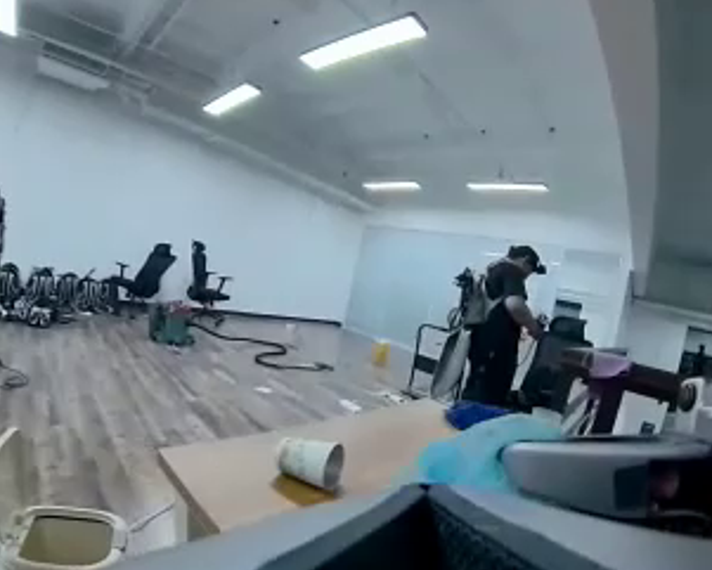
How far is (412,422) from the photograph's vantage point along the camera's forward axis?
857 millimetres

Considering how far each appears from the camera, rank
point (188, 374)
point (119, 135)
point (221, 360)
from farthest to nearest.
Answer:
point (119, 135)
point (221, 360)
point (188, 374)

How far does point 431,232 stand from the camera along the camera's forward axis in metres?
6.32

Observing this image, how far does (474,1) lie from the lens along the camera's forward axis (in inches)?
101.98

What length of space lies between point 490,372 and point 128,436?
6.792ft

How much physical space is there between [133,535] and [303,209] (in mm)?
6102

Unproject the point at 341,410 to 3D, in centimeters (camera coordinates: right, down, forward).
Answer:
(-13.6, 105.3, 290.8)

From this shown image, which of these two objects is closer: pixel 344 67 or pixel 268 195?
pixel 344 67

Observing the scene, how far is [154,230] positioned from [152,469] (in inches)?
173.78

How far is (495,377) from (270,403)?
1.77m

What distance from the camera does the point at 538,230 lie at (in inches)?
210.27

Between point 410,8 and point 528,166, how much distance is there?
338.5cm

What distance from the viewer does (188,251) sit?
17.967ft

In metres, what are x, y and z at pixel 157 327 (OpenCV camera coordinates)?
(-2.168, 0.436, 3.709)

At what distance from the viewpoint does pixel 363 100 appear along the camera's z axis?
4.84 metres

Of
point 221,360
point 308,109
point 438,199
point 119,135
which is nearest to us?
point 221,360

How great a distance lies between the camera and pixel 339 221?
7.18 meters

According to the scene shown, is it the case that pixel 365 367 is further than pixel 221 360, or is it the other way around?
pixel 365 367

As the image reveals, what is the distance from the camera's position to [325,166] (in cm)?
643.2

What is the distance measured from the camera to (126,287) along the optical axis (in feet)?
15.10

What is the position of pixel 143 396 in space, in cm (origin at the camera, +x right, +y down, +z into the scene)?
(-151.5, 75.3, 231.7)

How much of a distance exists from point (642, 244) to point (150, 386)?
15.636 ft
